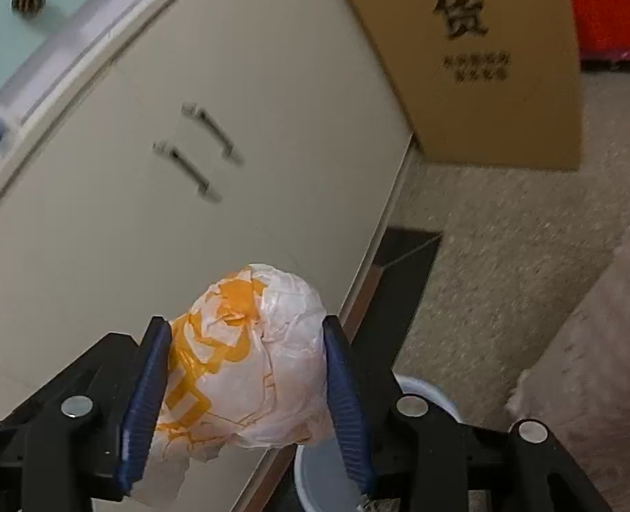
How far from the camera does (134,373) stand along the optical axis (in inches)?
3.27

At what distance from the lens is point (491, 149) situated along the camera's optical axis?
95.4 centimetres

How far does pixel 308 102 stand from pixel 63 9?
1.455 feet

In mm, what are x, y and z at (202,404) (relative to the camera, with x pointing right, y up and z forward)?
(-29, -41, 106)

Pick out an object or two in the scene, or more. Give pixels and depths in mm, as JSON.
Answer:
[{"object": "wrapper", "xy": [247, 367], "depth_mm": 105}]

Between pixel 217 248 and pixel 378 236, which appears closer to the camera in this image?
pixel 217 248

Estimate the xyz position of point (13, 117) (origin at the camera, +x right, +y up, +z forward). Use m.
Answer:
(-0.388, 0.179, 0.423)

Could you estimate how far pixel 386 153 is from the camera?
0.98m

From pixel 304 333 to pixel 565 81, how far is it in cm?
86.8

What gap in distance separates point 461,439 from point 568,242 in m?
0.91

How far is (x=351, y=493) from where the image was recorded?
66.3 centimetres

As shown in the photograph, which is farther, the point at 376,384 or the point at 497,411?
the point at 497,411

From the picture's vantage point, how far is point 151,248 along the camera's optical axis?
0.51 metres

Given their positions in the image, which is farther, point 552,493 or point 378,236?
point 378,236

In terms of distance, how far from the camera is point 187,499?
0.64 m

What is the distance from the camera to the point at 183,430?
0.11 metres

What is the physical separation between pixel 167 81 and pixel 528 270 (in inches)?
30.60

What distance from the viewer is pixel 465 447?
0.244 feet
